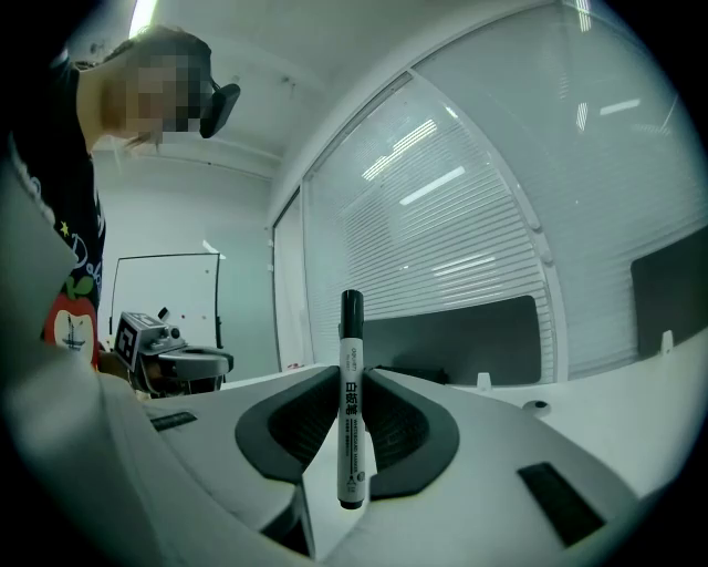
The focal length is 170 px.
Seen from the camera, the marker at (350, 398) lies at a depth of 100 mm.
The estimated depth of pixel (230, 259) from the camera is 1681 mm.
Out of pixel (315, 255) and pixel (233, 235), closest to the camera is pixel (315, 255).
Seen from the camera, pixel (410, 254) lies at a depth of 622 mm.
